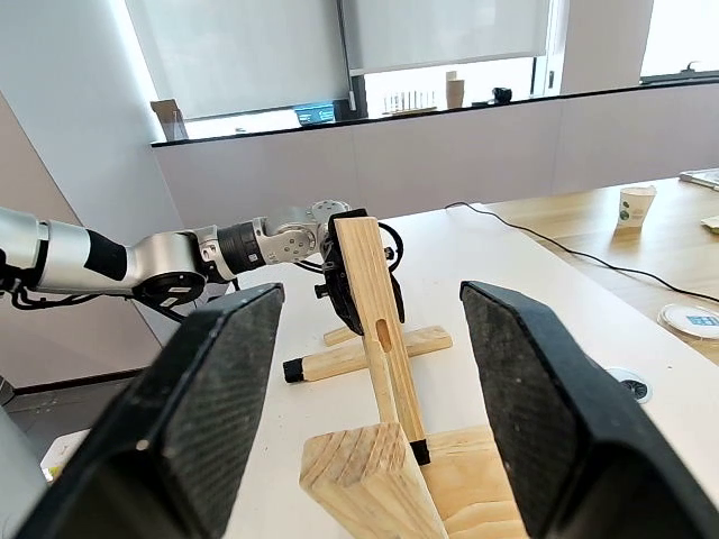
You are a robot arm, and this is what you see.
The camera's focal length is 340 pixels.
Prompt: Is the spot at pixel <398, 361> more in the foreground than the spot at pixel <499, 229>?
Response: Yes

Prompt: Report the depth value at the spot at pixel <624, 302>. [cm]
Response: 55.9 centimeters

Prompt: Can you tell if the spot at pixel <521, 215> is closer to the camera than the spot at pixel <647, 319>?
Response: No

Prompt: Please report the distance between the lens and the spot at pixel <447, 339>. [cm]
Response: 51.2 centimeters

